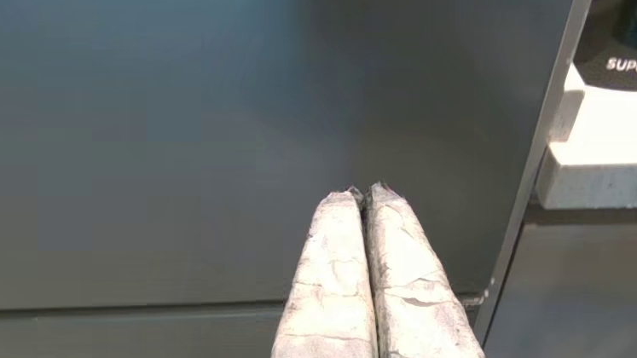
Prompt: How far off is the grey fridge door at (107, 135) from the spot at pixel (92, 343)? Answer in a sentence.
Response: The 3D distance between the spot at pixel (92, 343) and the grey fridge door at (107, 135) comes to 7.0in.

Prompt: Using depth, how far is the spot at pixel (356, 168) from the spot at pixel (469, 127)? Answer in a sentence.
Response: The vector from the spot at pixel (356, 168) to the spot at pixel (469, 127) has a length of 2.2in.

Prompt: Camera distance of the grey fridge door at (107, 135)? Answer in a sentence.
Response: The z-distance from the camera to the grey fridge door at (107, 135) is 10.2in.

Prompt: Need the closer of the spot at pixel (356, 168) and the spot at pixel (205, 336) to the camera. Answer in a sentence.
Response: The spot at pixel (356, 168) and the spot at pixel (205, 336) differ in depth, and the closer of them is the spot at pixel (356, 168).

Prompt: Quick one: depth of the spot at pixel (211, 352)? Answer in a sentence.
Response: The depth of the spot at pixel (211, 352) is 14.7in.

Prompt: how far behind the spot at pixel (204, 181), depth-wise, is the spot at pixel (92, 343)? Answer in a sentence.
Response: The depth gap between the spot at pixel (204, 181) and the farther spot at pixel (92, 343) is 3.4in.

